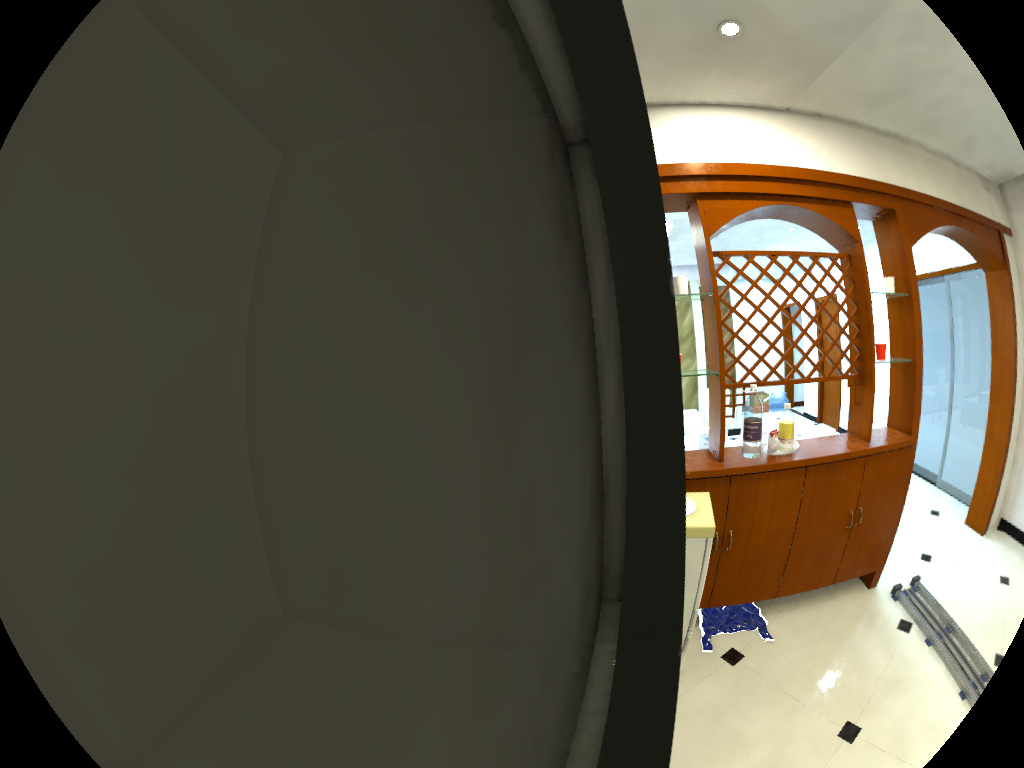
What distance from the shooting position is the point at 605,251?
1524mm

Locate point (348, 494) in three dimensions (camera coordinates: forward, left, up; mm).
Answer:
(136, 74, -50)

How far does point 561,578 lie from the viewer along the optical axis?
1.874 feet

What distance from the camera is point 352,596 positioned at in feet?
0.409

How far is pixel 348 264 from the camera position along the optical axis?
0.470ft

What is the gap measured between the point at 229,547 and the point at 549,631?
0.563 meters

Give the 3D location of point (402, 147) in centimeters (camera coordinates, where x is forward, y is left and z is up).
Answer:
(18.0, 7.3, 15.8)

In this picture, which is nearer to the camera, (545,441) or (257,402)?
(257,402)

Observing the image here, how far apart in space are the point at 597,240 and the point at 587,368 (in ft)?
2.558

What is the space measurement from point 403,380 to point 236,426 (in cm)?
10.3

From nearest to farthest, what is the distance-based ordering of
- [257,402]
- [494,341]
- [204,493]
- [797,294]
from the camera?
[204,493]
[257,402]
[494,341]
[797,294]

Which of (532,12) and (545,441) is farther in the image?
(532,12)

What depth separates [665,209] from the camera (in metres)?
1.347

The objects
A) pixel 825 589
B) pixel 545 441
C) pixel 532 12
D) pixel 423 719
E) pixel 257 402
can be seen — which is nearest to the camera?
pixel 257 402

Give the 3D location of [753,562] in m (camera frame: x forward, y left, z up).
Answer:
(1.184, -1.164, -0.860)

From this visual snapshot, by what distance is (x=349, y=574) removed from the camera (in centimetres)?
12.6

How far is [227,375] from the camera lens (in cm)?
8.5

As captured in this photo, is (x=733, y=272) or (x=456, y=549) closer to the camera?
(x=456, y=549)

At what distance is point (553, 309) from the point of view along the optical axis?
2.038 ft

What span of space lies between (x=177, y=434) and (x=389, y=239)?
5.86 inches

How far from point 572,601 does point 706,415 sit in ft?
12.827

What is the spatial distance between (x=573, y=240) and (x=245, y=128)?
3.730 feet

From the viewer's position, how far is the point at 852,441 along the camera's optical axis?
1.061 m
